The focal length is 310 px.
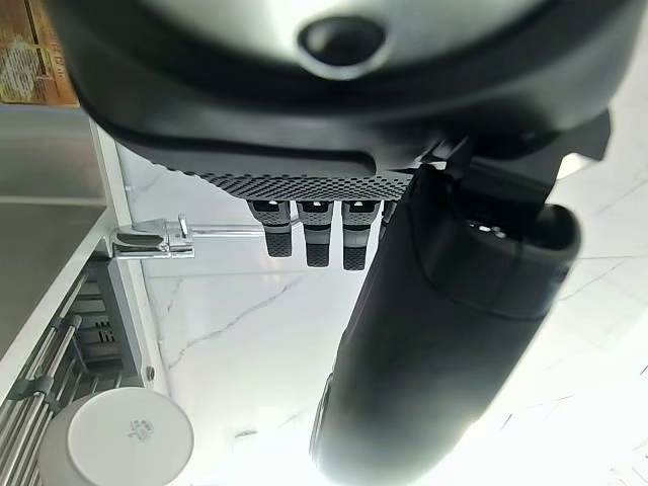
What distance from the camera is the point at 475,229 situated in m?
0.053

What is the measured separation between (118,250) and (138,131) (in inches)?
18.40

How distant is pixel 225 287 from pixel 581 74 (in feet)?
2.153

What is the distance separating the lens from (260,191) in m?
0.101

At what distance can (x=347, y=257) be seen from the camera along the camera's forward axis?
204 millimetres

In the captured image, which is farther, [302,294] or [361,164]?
[302,294]

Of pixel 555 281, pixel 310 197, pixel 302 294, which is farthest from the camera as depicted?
pixel 302 294

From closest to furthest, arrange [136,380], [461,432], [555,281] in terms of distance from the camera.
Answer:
[555,281] → [461,432] → [136,380]

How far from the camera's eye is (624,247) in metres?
0.726

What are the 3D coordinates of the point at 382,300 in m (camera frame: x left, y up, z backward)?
(-0.009, -0.009, -0.064)

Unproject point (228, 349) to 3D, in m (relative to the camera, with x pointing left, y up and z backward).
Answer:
(0.262, -0.221, -0.723)

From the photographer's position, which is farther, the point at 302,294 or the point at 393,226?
the point at 302,294

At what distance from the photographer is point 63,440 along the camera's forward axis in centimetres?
32.6

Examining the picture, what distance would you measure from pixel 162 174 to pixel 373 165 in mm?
544

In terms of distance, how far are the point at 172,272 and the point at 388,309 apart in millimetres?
618

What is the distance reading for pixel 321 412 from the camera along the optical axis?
9.2 cm

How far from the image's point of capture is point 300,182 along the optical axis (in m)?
0.091

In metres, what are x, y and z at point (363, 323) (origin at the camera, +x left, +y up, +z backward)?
(-0.006, -0.015, -0.069)

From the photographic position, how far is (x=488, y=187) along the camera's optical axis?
0.177 ft

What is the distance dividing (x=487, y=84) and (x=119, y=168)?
0.575 m

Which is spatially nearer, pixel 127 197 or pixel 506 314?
pixel 506 314

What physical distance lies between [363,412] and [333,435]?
1.6cm

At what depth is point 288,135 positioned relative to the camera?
5.5 cm
